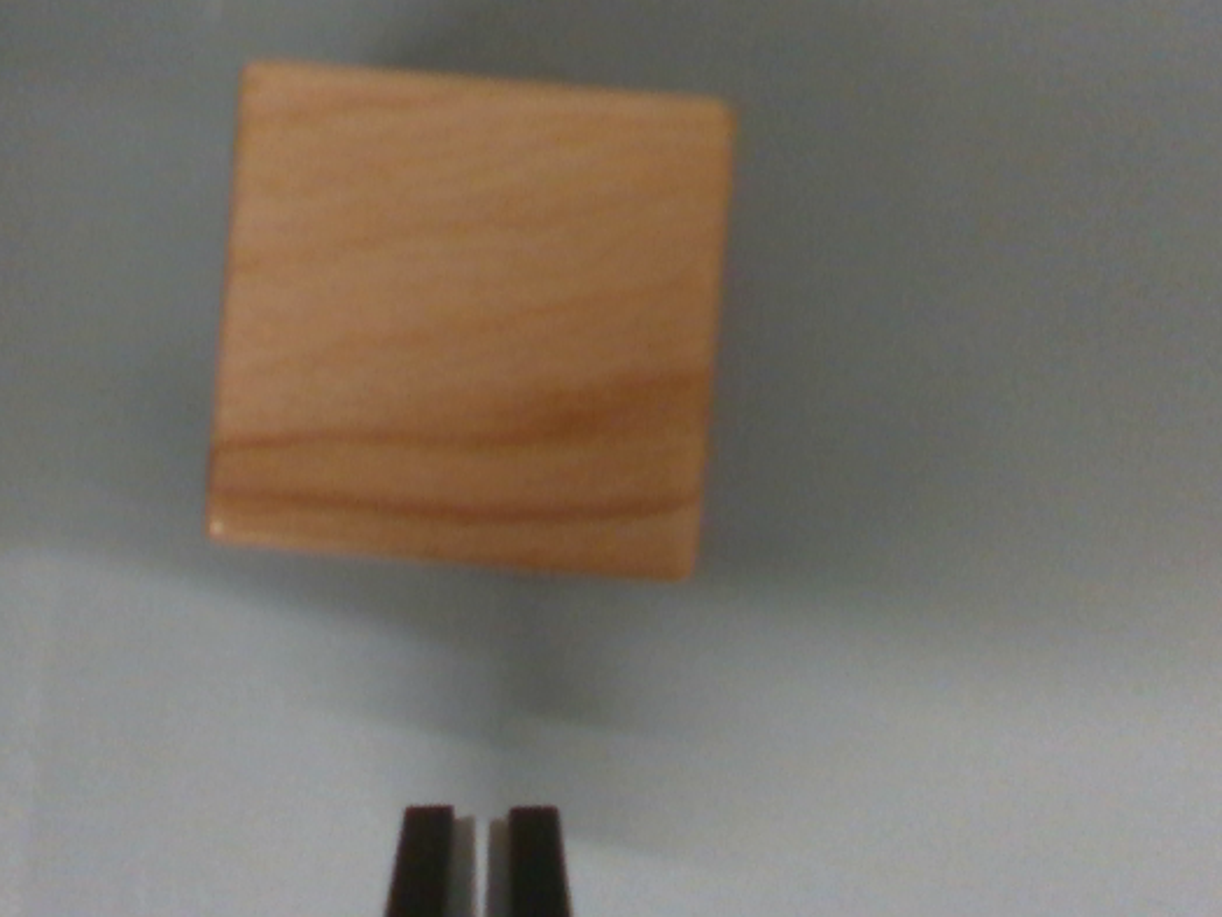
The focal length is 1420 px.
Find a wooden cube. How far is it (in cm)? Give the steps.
Position in the image: (472, 304)
Edges: (225, 300), (713, 341)
Size in the image = √((713 − 225)² + (341 − 300)²) = 490 px
True size ≈ 4.3 cm
Distance = focal length × true size / size in the image = 1420 × 4.3 / 490 = 12.5 cm
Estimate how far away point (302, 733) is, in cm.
17.0
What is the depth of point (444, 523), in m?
0.13
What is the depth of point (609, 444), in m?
0.13
